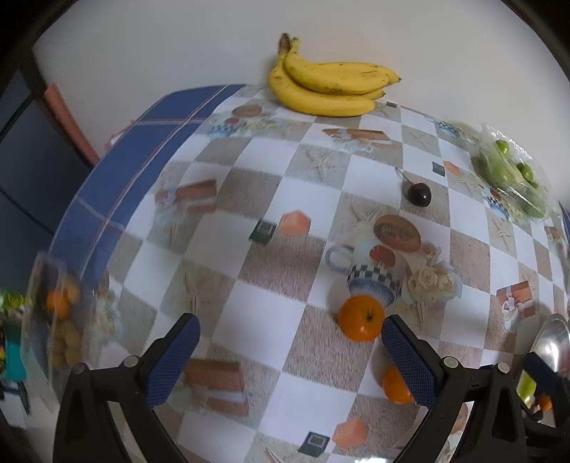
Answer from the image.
[INFO] the surface at (x=329, y=184) camera range (millimeters): 230
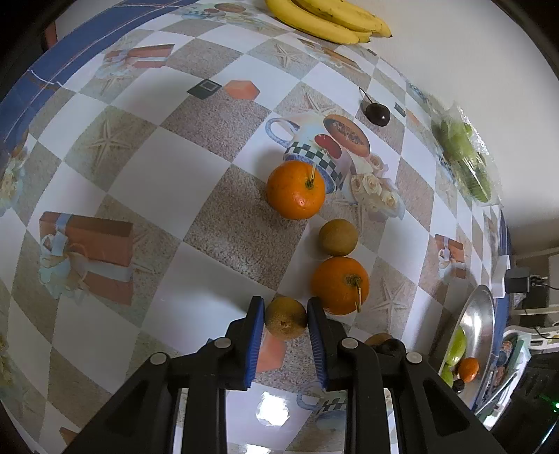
[INFO] the surface at (x=393, y=264) camera range (millimeters): 171
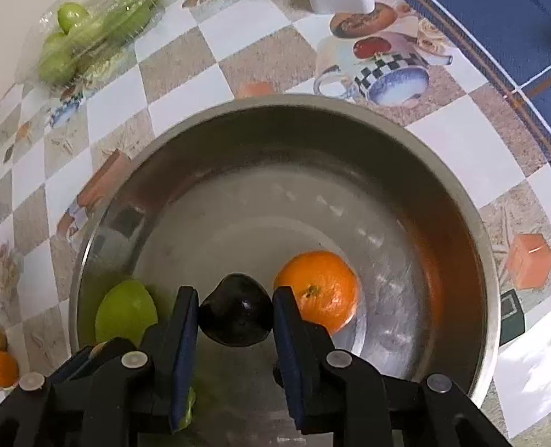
[INFO] the surface at (x=462, y=209) camera range (millimeters): 130
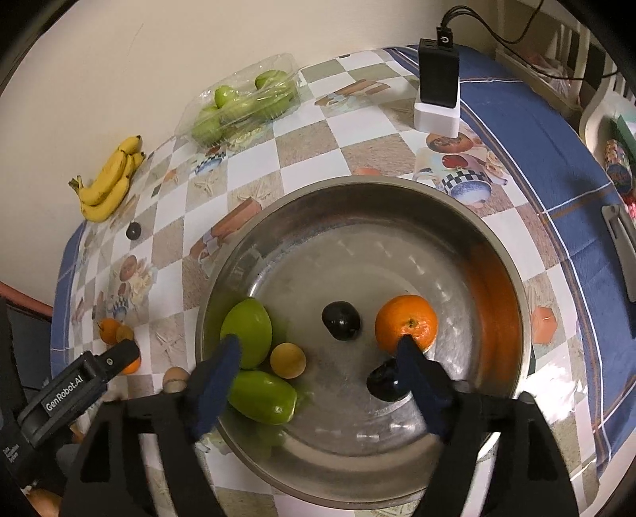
[INFO] the surface at (x=301, y=132) camera range (millimeters): 256
